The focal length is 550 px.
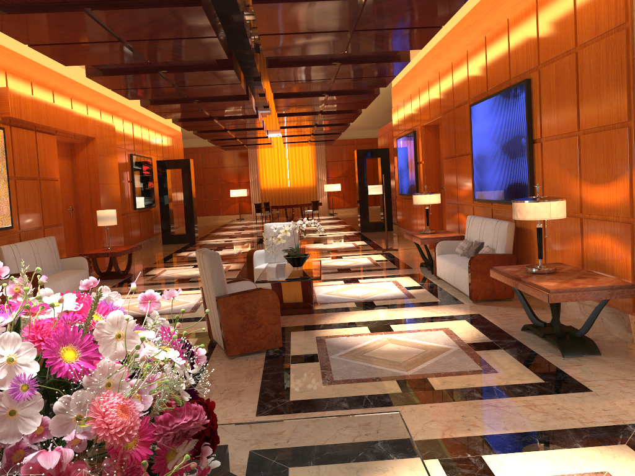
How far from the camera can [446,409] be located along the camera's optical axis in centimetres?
359

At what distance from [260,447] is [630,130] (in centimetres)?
423

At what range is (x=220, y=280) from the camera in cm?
489

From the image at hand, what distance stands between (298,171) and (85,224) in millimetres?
17107

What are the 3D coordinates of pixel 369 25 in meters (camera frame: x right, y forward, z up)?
(0.59, 6.24, 2.16)

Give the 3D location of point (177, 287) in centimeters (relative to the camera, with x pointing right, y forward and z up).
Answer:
(-223, 876, -115)

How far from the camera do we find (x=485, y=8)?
759cm

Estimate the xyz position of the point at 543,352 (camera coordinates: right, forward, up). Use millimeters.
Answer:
(1891, 4598, -1146)

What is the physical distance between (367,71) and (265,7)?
144 inches

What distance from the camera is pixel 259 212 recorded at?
23.4m

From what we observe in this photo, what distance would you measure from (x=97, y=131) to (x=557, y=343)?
32.5ft

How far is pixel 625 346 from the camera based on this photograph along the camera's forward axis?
464 centimetres

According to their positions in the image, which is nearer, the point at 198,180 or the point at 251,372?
the point at 251,372

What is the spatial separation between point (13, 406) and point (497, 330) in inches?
202

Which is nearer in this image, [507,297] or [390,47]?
[507,297]

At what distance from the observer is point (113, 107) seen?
13.1 meters

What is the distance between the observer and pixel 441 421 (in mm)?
3409

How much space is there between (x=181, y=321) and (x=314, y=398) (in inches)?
118

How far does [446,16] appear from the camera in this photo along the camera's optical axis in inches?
238

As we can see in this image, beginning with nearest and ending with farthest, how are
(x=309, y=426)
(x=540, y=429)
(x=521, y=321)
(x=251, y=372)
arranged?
(x=309, y=426) < (x=540, y=429) < (x=251, y=372) < (x=521, y=321)

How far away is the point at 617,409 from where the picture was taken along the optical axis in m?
3.44

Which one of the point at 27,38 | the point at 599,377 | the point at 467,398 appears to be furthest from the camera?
the point at 27,38

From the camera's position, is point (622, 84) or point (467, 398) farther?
point (622, 84)
